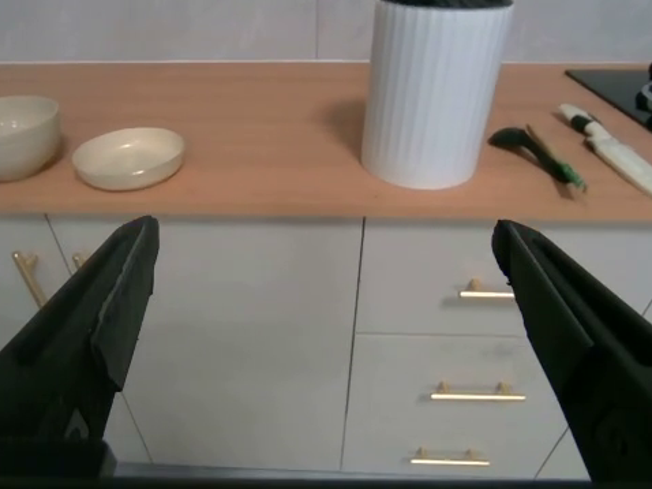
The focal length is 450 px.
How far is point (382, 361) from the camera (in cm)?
68.5
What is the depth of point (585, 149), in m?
0.599
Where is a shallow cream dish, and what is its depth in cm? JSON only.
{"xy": [130, 159], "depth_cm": 58.5}
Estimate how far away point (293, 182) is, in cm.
53.0
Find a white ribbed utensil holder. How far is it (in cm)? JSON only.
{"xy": [439, 44], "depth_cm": 41.9}
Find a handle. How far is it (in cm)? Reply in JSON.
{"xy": [504, 395], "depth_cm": 71.3}
